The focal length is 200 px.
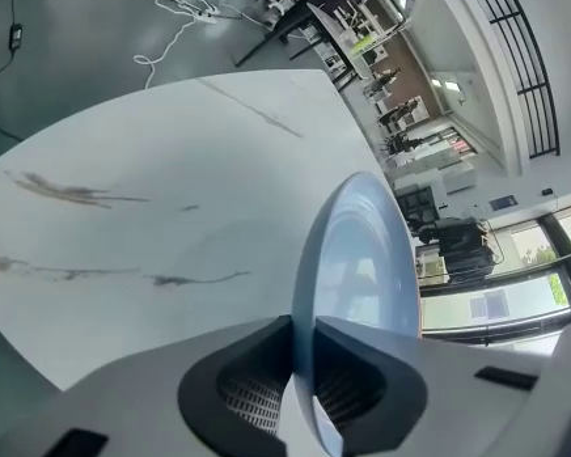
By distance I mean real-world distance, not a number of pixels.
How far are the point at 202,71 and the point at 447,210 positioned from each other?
4.229 metres

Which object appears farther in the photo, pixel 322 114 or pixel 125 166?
pixel 322 114

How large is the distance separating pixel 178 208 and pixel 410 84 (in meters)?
6.276

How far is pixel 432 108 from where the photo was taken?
13.165 ft

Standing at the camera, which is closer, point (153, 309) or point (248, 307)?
point (153, 309)

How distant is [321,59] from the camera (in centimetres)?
298.5

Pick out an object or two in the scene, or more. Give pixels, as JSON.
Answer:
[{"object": "blue plate", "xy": [362, 259]}]

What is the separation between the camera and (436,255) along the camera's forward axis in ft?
10.311

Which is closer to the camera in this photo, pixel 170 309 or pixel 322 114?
pixel 170 309

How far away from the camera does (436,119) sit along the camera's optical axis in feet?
13.659

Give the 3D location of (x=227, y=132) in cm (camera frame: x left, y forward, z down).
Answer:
(6.2, 19.1, -10.0)

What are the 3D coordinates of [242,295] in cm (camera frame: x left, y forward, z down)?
(3.7, 16.7, 5.8)

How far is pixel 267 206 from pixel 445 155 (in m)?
5.149

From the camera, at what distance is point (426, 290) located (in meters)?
2.600

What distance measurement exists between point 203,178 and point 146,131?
0.205 ft

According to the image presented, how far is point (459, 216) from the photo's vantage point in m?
2.811

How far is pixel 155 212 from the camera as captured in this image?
130 mm

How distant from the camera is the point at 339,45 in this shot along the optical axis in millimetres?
959
